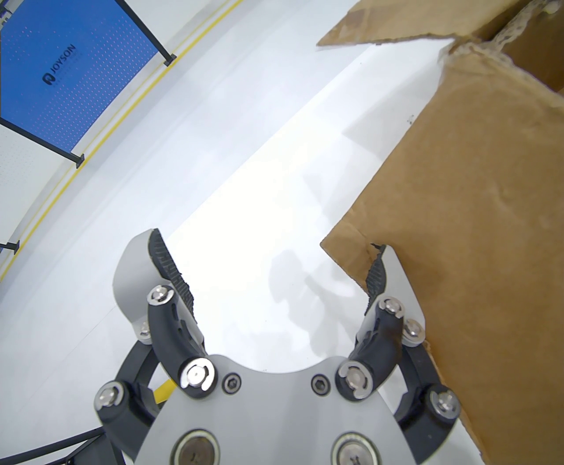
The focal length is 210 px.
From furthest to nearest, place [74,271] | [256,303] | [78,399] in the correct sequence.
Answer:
[74,271]
[78,399]
[256,303]

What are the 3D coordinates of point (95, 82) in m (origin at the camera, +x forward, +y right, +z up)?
(1.774, -1.621, 1.415)

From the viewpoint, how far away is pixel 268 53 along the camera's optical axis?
1.446 meters

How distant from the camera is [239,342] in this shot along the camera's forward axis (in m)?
0.235

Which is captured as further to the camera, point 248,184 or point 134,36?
point 134,36

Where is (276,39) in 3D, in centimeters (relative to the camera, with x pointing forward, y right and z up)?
(145.9, 2.5, 143.1)

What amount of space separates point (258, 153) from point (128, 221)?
1.604 meters

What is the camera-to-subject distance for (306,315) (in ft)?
0.713

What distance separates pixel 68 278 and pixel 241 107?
1.917 metres

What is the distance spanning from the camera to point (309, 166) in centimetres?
27.0

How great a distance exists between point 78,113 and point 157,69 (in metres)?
0.866

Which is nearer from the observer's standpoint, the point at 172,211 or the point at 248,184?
the point at 248,184

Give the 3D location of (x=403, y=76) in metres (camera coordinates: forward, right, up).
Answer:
(0.260, 0.169, 0.210)

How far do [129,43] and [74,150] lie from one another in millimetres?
1185

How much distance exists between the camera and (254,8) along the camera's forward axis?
170.6 centimetres

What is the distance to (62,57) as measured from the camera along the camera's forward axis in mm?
1523

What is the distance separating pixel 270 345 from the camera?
22.2cm

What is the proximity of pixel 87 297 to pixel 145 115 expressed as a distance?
5.232 ft

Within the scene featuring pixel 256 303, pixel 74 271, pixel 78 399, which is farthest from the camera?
pixel 74 271

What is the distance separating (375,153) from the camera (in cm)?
24.3

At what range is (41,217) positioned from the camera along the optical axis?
83.86 inches

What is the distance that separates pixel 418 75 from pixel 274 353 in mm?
377

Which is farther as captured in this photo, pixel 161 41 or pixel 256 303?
pixel 161 41
